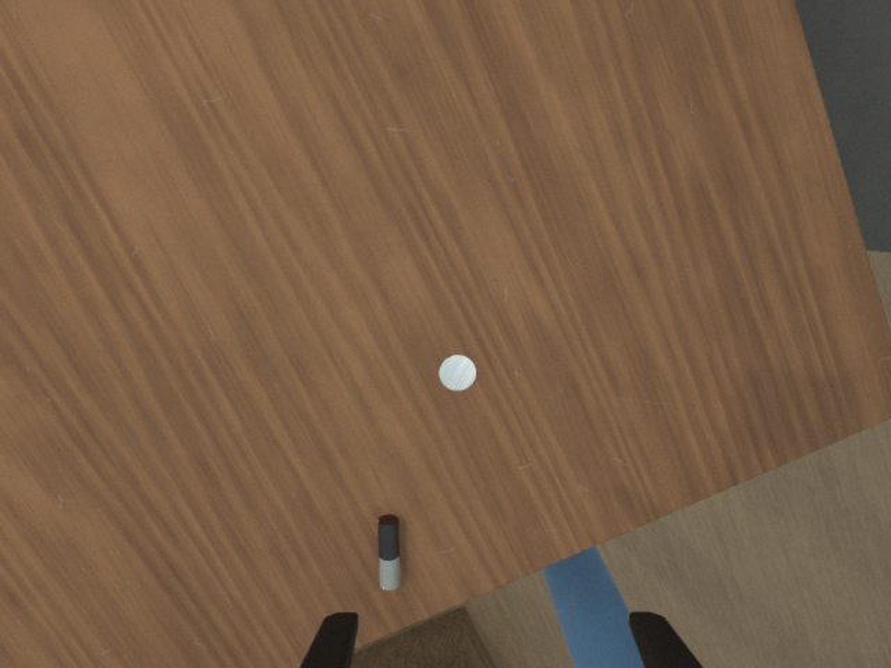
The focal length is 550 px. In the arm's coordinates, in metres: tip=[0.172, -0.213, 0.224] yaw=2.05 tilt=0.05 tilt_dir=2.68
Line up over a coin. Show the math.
Coin: at (457, 372)
Spot straight below the gripper: (447, 355)
Error right in the picture ≈ 0.007 m
Error up in the picture ≈ -0.011 m
Picture right, in the arm's axes = (cos(yaw), sin(yaw)) = (cos(2.05), sin(2.05)) = (-0.461, 0.887)
Picture up, in the arm's axes = (-sin(yaw), cos(yaw)) = (-0.887, -0.461)
Move = error right × picture right + error up × picture up = 0.007 × (-0.461, 0.887) + (-0.011) × (-0.887, -0.461) = (0.007, 0.011) m
New position = tip + move = (0.172, -0.213) + (0.007, 0.011) = (0.179, -0.202) m
Length of the move = √(0.007² + 0.011²) = 0.013 m
Lined up before the move (within 0.02 m)? 0.013 < 0.02, so yes
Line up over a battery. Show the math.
Battery: at (389, 551)
Spot straight below the gripper: (447, 355)
Error right in the picture ≈ -0.040 m
Error up in the picture ≈ -0.134 m
Picture right, in the arm's axes = (cos(yaw), sin(yaw)) = (cos(2.05), sin(2.05)) = (-0.461, 0.887)
Picture up, in the arm's axes = (-sin(yaw), cos(yaw)) = (-0.887, -0.461)
Move = error right × picture right + error up × picture up = -0.040 × (-0.461, 0.887) + (-0.134) × (-0.887, -0.461) = (0.137, 0.026) m
New position = tip + move = (0.172, -0.213) + (0.137, 0.026) = (0.309, -0.187) m
Length of the move = √(0.137² + 0.026²) = 0.139 m
Lined up before the move (within 0.02 m)? 0.139 ≥ 0.02, so no
